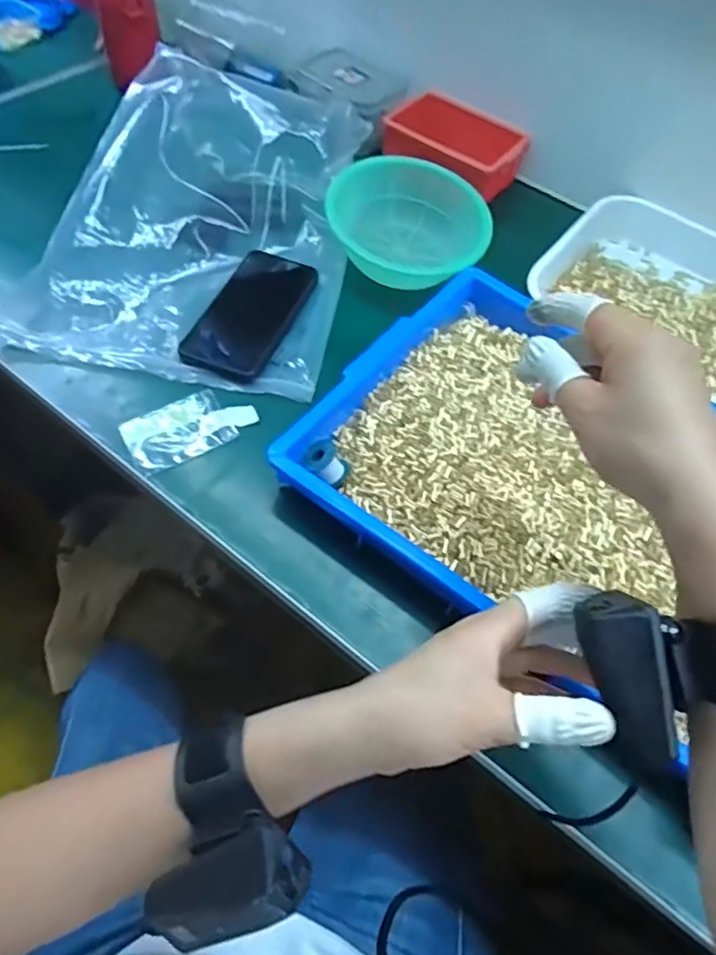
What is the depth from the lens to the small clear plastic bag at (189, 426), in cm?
47.9
